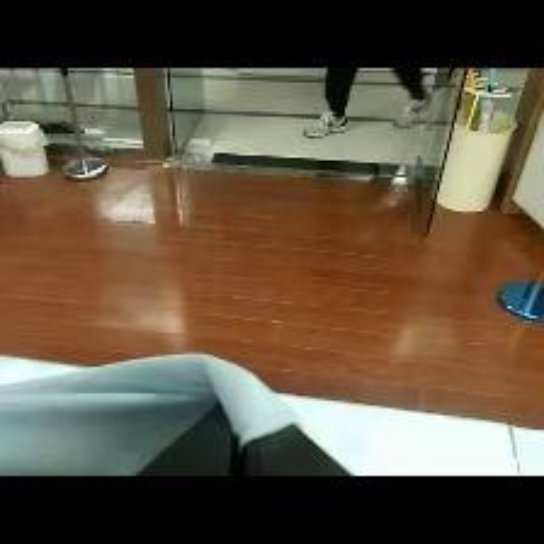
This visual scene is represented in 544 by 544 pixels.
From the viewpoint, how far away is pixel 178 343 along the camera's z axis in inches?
38.54

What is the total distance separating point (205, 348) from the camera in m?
0.969
